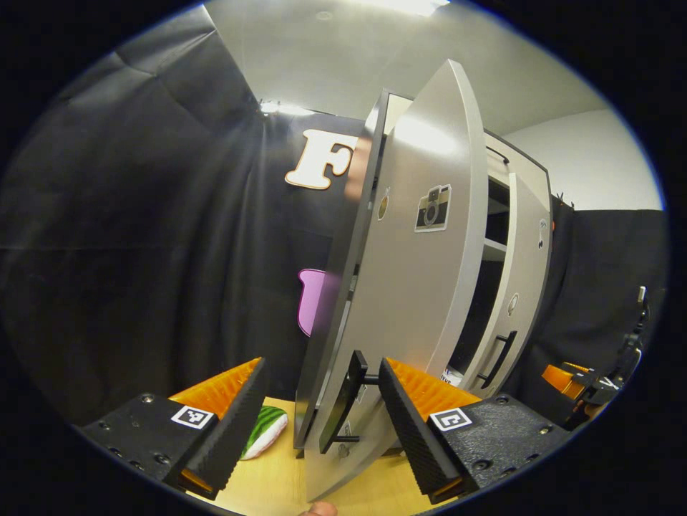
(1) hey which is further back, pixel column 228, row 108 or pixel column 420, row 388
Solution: pixel column 228, row 108
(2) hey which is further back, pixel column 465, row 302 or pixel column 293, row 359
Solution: pixel column 293, row 359
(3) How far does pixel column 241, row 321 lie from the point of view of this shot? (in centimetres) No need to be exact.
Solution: 66
